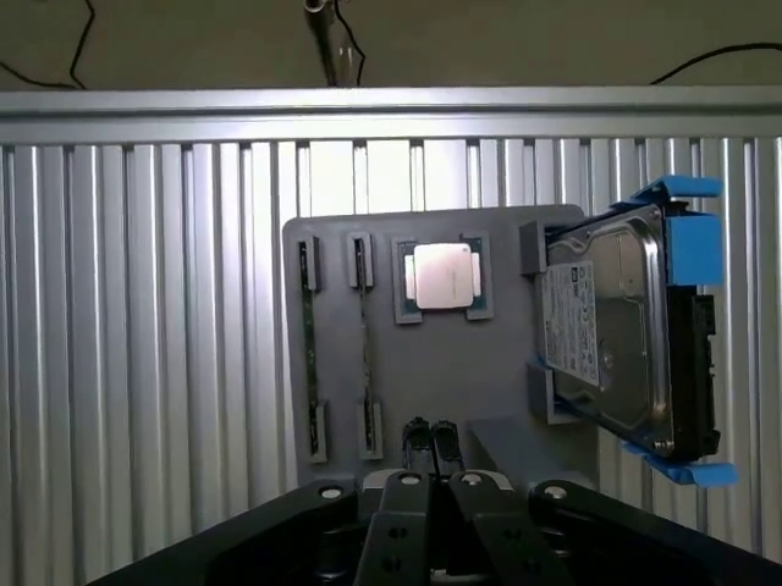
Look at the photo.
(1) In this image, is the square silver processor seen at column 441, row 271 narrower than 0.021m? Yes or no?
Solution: no
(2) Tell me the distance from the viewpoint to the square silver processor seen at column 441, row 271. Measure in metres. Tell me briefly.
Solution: About 0.312m.
